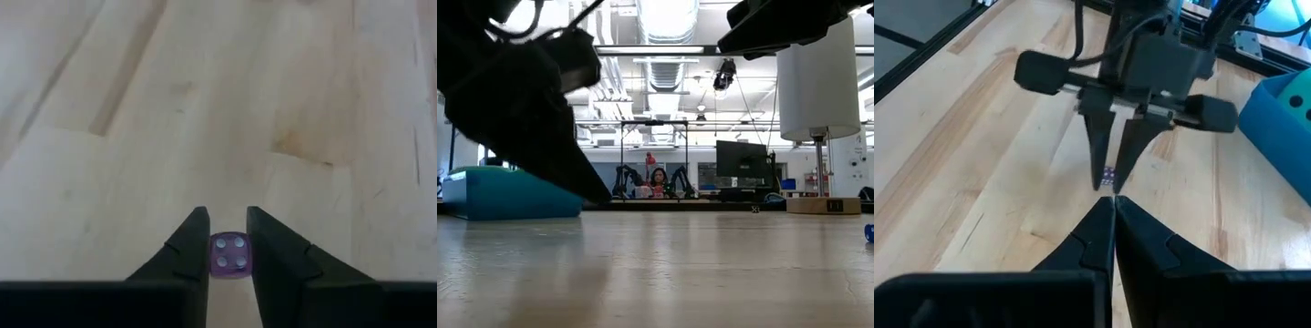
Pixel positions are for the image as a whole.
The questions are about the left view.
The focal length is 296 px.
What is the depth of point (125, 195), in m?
0.14
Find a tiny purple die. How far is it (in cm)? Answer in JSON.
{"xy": [229, 253], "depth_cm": 9.2}
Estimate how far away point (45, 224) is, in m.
0.14
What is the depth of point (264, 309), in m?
0.08
